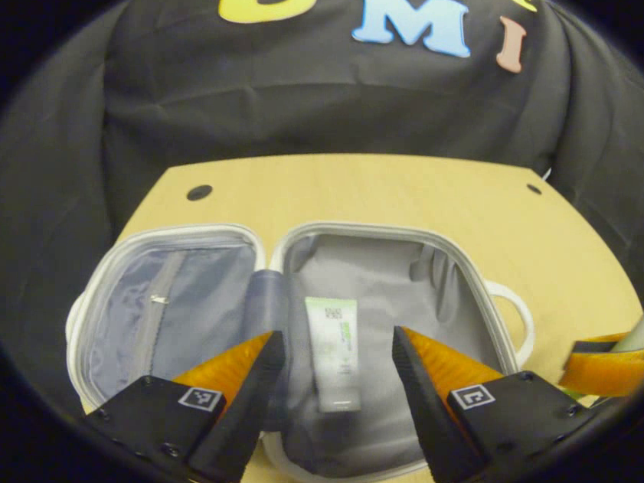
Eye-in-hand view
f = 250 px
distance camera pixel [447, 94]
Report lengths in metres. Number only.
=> 0.61
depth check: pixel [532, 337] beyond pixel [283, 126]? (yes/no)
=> No
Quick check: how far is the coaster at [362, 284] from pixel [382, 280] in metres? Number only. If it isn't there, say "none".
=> none
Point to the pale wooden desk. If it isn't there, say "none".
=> [383, 190]
